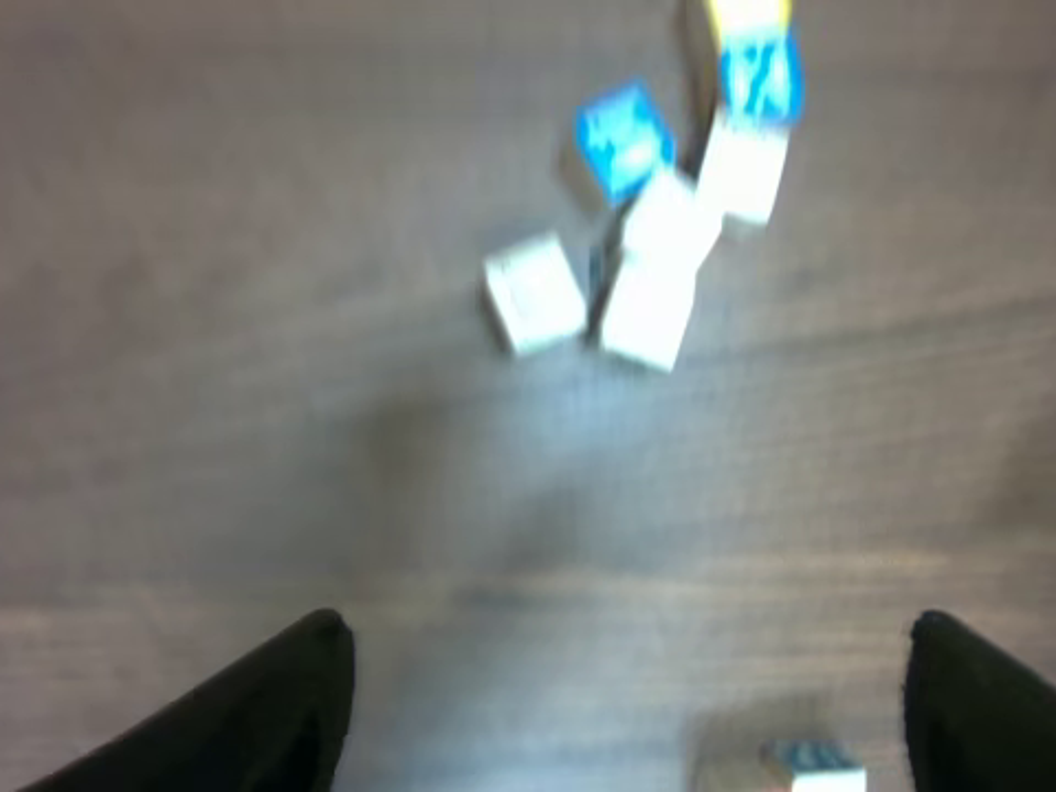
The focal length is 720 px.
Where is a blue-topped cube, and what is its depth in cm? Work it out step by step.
Position in the image: (623, 133)
Endpoints: (586, 164), (660, 121)
Apparent size = √((660 - 586)² + (164 - 121)²) = 86 px
Actual size ≈ 3.2 cm
Depth = focal length × actual size / apparent size = 720 × 3.2 / 86 = 26.8 cm
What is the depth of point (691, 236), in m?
0.26
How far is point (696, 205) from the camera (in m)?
0.26
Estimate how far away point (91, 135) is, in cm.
25.7
